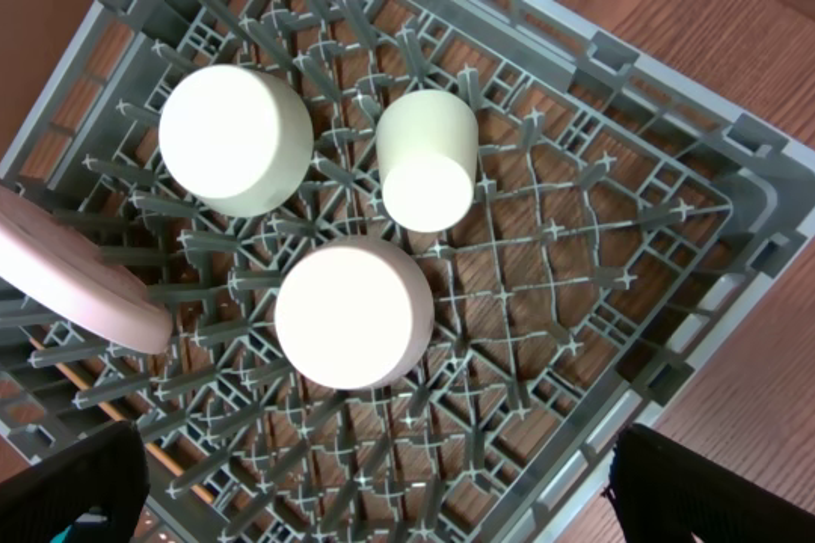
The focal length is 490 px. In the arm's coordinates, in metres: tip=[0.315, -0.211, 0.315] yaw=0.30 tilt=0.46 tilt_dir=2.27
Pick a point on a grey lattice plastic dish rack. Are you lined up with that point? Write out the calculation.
Grey lattice plastic dish rack: pixel (507, 432)
Where the gripper would land: (452, 311)
Offset right in the picture: about 0.044 m
Offset up in the picture: about -0.096 m
Picture right, in the arm's axes = (cos(yaw), sin(yaw)) = (cos(0.30), sin(0.30)) = (0.955, 0.296)
Picture up, in the arm's axes = (-sin(yaw), cos(yaw)) = (-0.296, 0.955)
Move = offset right * picture right + offset up * picture up = 0.044 * (0.955, 0.296) + (-0.096) * (-0.296, 0.955) = (0.070, -0.079) m
New position = tip + move = (0.315, -0.211) + (0.070, -0.079) = (0.385, -0.290) m
Length of the move = sqrt(0.070^2 + (-0.079)^2) = 0.106 m
Lined up (within 0.02 m)? 0.106 >= 0.02, so no
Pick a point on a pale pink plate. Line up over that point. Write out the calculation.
Pale pink plate: pixel (35, 251)
Where the gripper would land: (452, 311)
Offset right in the picture: about -0.226 m
Offset up in the picture: about 0.045 m
Picture right, in the arm's axes = (cos(yaw), sin(yaw)) = (cos(0.30), sin(0.30)) = (0.955, 0.296)
Picture up, in the arm's axes = (-sin(yaw), cos(yaw)) = (-0.296, 0.955)
Move = offset right * picture right + offset up * picture up = -0.226 * (0.955, 0.296) + 0.045 * (-0.296, 0.955) = (-0.229, -0.024) m
New position = tip + move = (0.315, -0.211) + (-0.229, -0.024) = (0.086, -0.235) m
Length of the move = sqrt((-0.229)^2 + (-0.024)^2) = 0.230 m
Lined up before moving (within 0.02 m)? 0.230 >= 0.02, so no
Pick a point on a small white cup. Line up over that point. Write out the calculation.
Small white cup: pixel (236, 136)
Where the gripper would land: (452, 311)
Offset right in the picture: about -0.152 m
Offset up in the picture: about 0.131 m
Picture right, in the arm's axes = (cos(yaw), sin(yaw)) = (cos(0.30), sin(0.30)) = (0.955, 0.296)
Picture up, in the arm's axes = (-sin(yaw), cos(yaw)) = (-0.296, 0.955)
Move = offset right * picture right + offset up * picture up = -0.152 * (0.955, 0.296) + 0.131 * (-0.296, 0.955) = (-0.184, 0.080) m
New position = tip + move = (0.315, -0.211) + (-0.184, 0.080) = (0.131, -0.131) m
Length of the move = sqrt((-0.184)^2 + 0.080^2) = 0.201 m
Lined up before moving (within 0.02 m)? 0.201 >= 0.02, so no
